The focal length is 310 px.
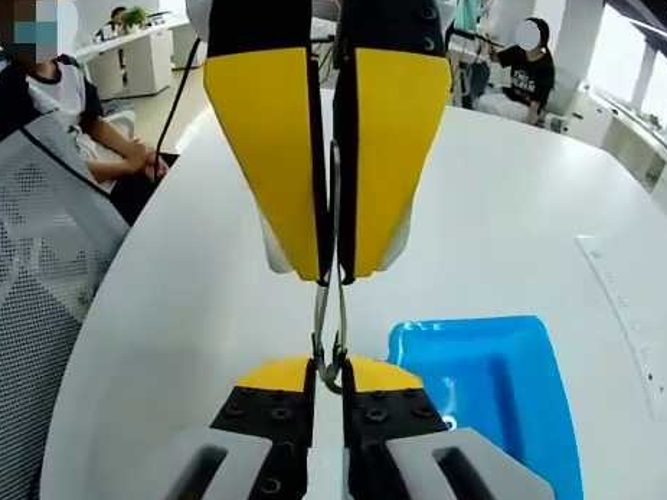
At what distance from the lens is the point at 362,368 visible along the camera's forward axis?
0.100 m

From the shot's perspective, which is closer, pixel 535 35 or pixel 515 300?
pixel 515 300

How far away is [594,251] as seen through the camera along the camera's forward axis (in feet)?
1.058

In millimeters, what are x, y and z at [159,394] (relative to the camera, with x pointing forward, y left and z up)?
(176, 124, -107)

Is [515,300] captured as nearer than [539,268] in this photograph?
Yes

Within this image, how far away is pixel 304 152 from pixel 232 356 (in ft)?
0.633

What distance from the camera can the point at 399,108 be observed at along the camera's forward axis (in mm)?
55

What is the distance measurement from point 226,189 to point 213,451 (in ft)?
1.059

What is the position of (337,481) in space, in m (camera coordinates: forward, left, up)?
(0.153, -0.003, -0.149)

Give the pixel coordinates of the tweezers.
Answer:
(330, 301)

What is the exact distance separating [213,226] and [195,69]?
392.8cm

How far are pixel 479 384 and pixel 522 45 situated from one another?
2101 millimetres

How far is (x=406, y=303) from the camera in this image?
10.06 inches

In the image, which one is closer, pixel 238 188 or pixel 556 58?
pixel 238 188

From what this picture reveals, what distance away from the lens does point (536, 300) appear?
0.864 ft

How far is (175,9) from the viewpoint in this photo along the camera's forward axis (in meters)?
2.864

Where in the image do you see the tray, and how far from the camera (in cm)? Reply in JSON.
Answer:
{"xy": [503, 373], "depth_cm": 20.6}

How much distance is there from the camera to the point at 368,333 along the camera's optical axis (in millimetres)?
233

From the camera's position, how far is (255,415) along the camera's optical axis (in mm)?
72
